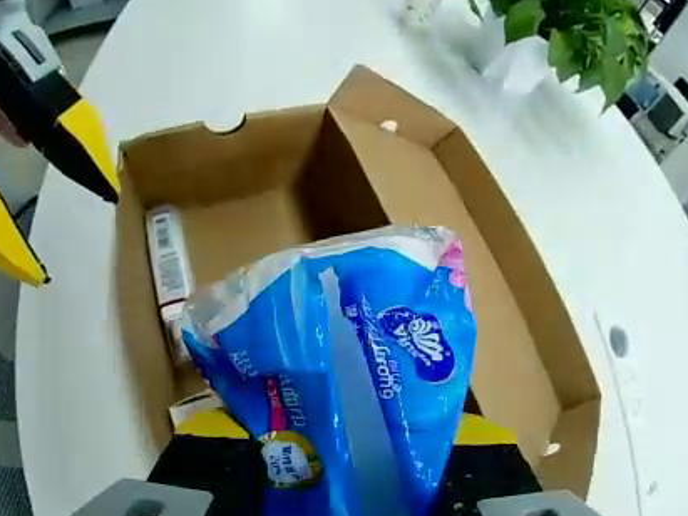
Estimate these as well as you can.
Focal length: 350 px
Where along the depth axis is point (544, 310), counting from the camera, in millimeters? I'd estimate 273 millimetres.
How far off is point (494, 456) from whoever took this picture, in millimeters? Approximately 71 millimetres.
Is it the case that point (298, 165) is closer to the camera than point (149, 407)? No
